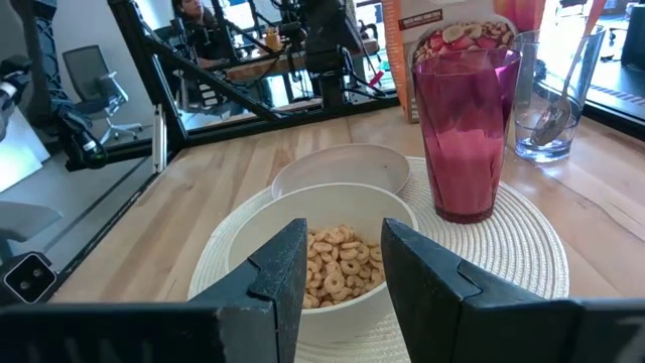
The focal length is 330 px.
Q: whether the surface at (566, 258) is farther from the viewer than the surface at (142, 224)
(Y/N)
A: N
Q: whether the surface at (398, 292) is farther from the viewer than the surface at (350, 199)
(Y/N)
A: N
Q: whether the surface at (89, 269) is farther from the viewer than the surface at (424, 297)
(Y/N)
A: Y
Q: Depth of the surface at (245, 205) from the viewer? No need to be exact.
A: 14 in
Q: How far do you reckon the surface at (398, 292) is from the surface at (89, 269)? No need to be exact.
A: 14 in
Q: If I drew a straight line from the surface at (566, 258) to the surface at (245, 205), how long would it be? No need to be exact.
A: 12 in
